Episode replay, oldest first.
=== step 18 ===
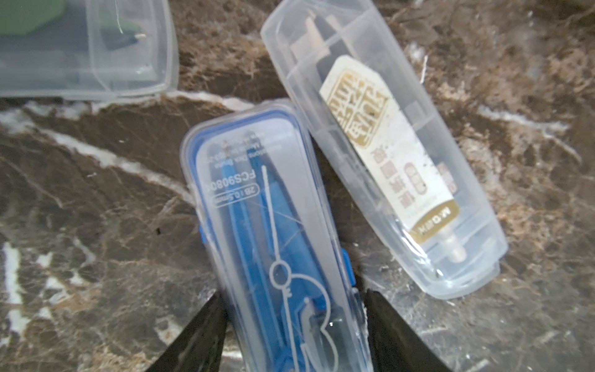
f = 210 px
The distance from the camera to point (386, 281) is 0.101 meters.
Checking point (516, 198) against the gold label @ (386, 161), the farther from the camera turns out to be point (516, 198).
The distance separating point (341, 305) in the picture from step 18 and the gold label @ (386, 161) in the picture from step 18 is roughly 0.056 meters.
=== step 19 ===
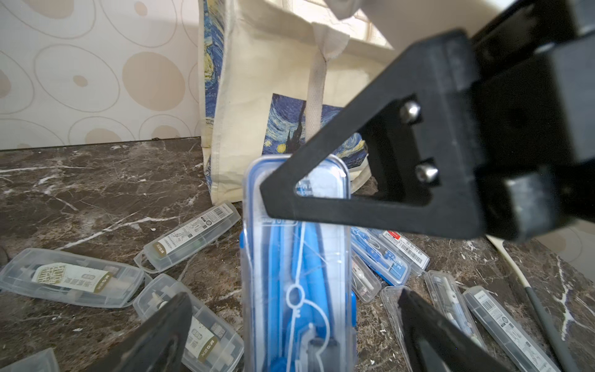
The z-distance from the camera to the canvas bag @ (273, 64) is 0.206 meters.
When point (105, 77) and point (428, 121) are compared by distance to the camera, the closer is point (428, 121).
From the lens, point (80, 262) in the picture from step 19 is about 0.237 meters away.
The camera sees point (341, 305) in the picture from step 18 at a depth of 0.082 meters.
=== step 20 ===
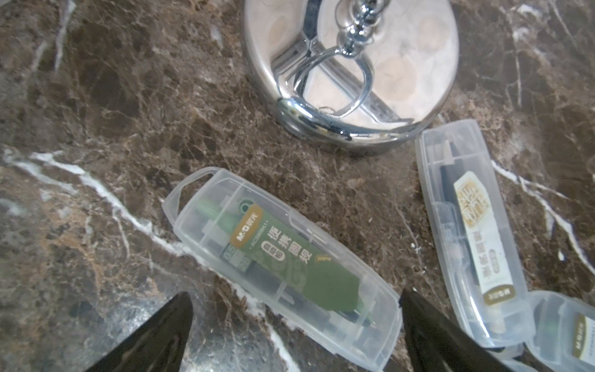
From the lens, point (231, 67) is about 0.133 meters away.
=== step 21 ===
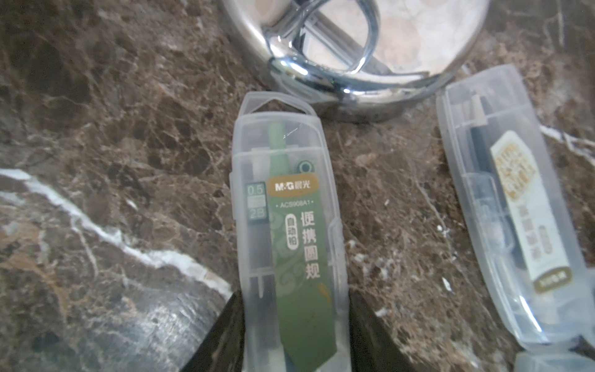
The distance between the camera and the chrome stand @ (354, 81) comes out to 0.095 meters.
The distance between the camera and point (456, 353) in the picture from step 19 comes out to 0.063 meters.
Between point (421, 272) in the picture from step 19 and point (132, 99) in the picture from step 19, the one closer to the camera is point (421, 272) in the picture from step 19.
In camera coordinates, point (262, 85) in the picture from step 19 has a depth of 0.221 meters.
